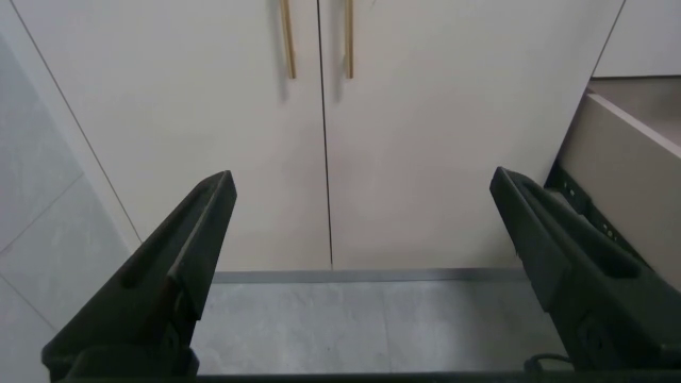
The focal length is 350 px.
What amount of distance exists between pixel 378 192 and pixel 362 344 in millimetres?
356

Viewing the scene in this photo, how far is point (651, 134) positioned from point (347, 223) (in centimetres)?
48.9

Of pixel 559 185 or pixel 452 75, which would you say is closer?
pixel 452 75

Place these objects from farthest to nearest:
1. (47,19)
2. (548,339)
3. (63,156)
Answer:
(548,339)
(63,156)
(47,19)

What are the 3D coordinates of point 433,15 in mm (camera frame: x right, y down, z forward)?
(130, -242, 456)

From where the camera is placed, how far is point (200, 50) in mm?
485

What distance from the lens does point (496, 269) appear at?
34.41 inches

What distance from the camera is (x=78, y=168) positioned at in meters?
0.602

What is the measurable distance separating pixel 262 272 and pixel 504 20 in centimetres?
73.6

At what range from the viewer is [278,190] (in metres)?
0.648

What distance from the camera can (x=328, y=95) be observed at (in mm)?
528

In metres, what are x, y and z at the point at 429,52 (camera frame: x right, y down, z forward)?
(0.132, -0.205, 0.486)

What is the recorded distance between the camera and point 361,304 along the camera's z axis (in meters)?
0.848

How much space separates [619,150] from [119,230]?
88.5 cm

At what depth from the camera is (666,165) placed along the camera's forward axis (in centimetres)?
40.3

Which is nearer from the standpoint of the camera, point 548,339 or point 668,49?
point 668,49

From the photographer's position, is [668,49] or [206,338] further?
[206,338]

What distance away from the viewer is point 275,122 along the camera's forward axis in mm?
558

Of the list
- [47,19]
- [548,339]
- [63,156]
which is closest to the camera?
[47,19]

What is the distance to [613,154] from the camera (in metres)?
0.485

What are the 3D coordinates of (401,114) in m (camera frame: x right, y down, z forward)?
(0.103, -0.131, 0.548)

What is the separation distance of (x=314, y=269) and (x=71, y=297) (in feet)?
1.486

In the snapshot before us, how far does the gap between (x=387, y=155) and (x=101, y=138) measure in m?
0.482
